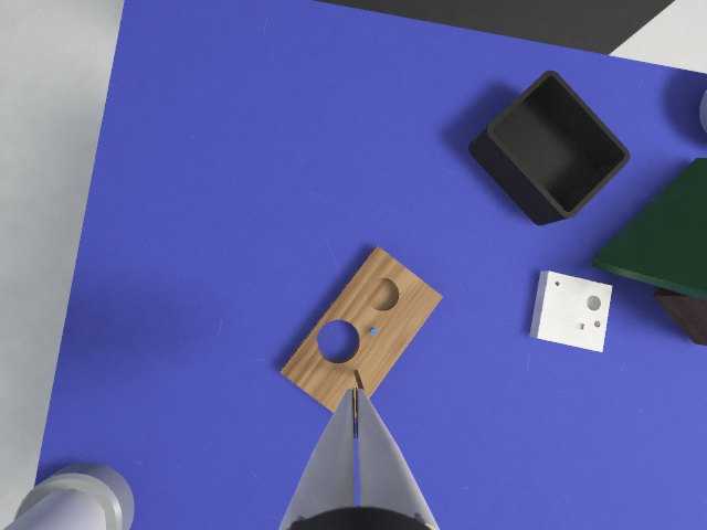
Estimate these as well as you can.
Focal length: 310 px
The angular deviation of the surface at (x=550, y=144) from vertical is 90 degrees.
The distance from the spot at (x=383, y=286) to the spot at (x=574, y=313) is 20.2 cm.
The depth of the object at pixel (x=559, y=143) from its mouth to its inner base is 3.5 cm.
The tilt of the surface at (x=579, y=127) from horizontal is 90 degrees.
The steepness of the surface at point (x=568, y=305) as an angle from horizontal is 0 degrees.
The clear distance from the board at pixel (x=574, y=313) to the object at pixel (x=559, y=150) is 5.0 cm.
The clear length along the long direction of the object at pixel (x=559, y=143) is 11.0 cm.
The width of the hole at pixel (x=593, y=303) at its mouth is 1.6 cm.
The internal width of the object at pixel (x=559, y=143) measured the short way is 8.8 cm.
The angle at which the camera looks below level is 84 degrees.
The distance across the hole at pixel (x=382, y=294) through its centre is 3.3 cm.
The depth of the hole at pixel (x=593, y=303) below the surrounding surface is 0.8 cm.
